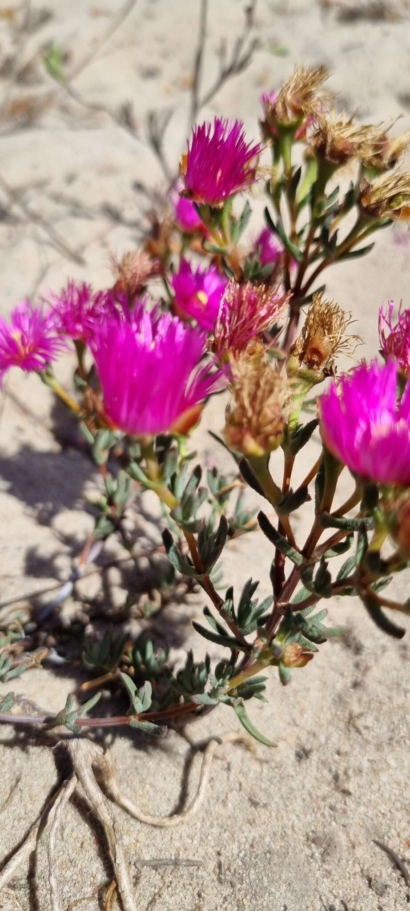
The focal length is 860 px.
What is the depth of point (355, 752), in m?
0.347
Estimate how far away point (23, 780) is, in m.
0.339
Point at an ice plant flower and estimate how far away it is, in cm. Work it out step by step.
Pixel: (152, 372)
Opposite edges: (114, 317), (190, 427)
Apparent size = √((190 − 114)² + (427 − 317)²) = 134 px
Physical size ≈ 3.9 cm
Distance = focal length × physical size ÷ apparent size = 860 × 3.9 ÷ 134 = 25.0 cm
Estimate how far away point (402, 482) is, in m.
0.236
